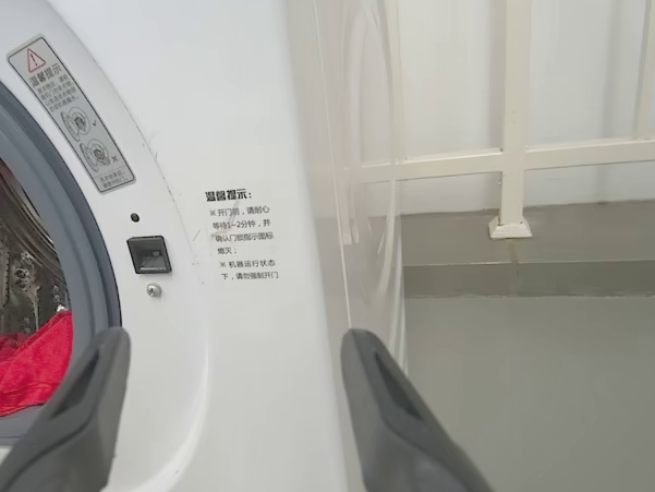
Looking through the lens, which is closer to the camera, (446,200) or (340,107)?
(340,107)

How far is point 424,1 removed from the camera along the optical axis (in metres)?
0.951

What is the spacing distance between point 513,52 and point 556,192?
31.8 cm

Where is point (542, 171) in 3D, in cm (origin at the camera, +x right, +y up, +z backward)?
(40.0, 13.8, -111.2)

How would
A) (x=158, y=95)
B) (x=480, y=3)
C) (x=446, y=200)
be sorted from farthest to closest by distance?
1. (x=446, y=200)
2. (x=480, y=3)
3. (x=158, y=95)

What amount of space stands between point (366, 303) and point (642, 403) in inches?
24.07

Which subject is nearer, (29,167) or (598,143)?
(29,167)

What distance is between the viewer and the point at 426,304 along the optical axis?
1088mm

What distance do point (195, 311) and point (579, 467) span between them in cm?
62.2

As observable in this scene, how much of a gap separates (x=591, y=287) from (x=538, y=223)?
0.512 feet

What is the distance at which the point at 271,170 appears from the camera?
234 mm

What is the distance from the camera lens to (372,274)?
415 millimetres

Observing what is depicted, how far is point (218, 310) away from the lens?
26.8cm

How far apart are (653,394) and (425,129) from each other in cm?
55.0

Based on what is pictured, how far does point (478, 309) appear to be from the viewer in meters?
1.060

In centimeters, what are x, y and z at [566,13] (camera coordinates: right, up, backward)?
(37.9, 37.4, -95.0)

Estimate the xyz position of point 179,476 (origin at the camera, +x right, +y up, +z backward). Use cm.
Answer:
(-9.3, -14.8, -32.5)

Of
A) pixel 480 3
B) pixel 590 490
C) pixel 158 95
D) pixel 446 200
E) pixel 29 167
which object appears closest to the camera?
pixel 158 95

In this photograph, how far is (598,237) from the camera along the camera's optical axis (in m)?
1.073

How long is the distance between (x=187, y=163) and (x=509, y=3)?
32.48 inches

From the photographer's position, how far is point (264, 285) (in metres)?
0.258

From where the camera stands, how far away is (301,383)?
0.278m

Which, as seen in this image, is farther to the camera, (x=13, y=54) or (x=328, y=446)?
(x=328, y=446)
